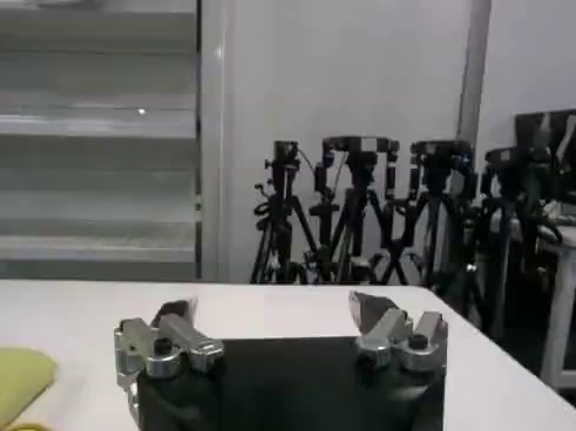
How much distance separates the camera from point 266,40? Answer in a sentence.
I'd say 5.3 ft.
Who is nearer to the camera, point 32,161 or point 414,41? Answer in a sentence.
I'd say point 32,161.
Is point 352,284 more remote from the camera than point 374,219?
No
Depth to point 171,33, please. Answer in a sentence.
That's 4.1 ft.
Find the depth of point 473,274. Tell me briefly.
About 3.9 ft from the camera.
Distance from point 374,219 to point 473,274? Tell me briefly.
Best guess: 1.5 ft.
